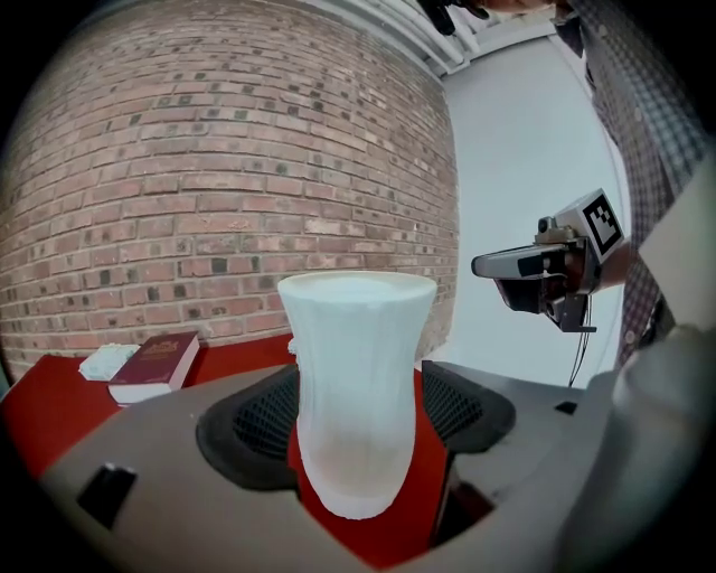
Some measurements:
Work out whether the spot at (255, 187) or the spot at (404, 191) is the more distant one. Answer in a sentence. Of the spot at (255, 187) and the spot at (404, 191), the one farther from the camera is the spot at (404, 191).
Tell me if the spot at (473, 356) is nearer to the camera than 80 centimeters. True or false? false
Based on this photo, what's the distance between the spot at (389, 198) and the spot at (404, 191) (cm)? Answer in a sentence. The actual distance between the spot at (389, 198) and the spot at (404, 191) is close to 11.0 centimeters.
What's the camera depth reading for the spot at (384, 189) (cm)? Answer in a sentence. The distance from the camera to the spot at (384, 189) is 65.1 centimeters.
